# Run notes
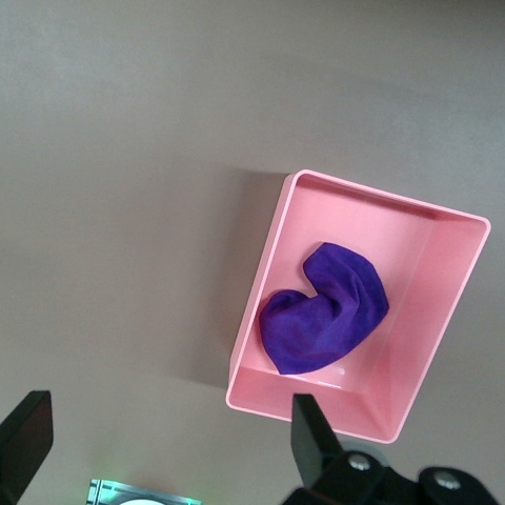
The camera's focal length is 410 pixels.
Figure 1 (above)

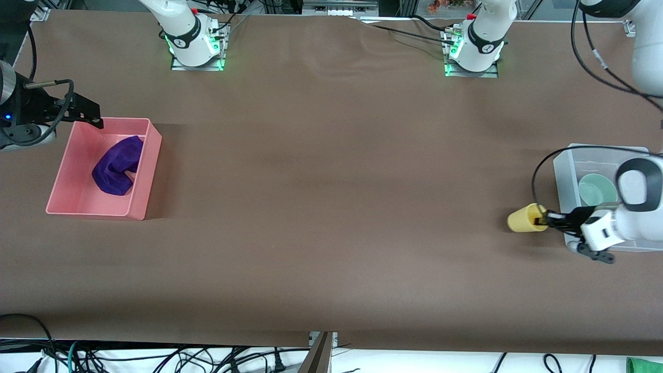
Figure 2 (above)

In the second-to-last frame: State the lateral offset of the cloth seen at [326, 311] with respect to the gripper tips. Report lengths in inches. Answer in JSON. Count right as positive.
{"right_in": 7.1}
